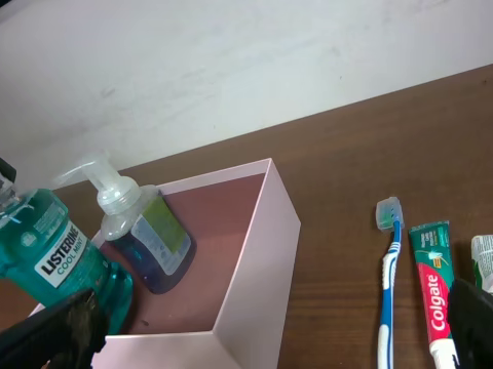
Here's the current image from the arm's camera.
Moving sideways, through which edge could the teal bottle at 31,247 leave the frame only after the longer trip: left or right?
right

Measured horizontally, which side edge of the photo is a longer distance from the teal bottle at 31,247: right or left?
right

